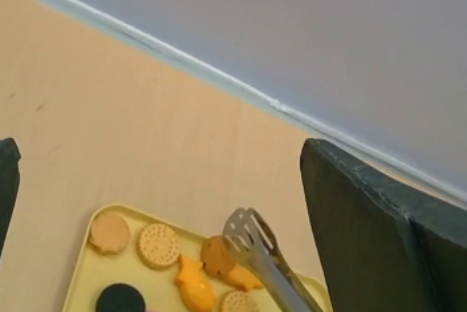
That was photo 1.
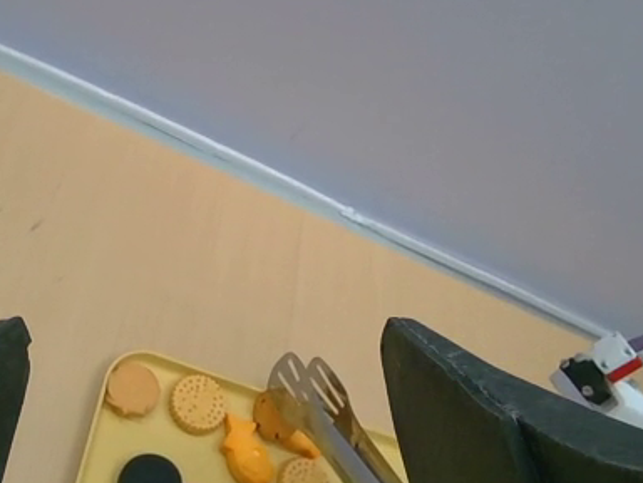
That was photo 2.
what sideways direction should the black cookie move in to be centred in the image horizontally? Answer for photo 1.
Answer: right
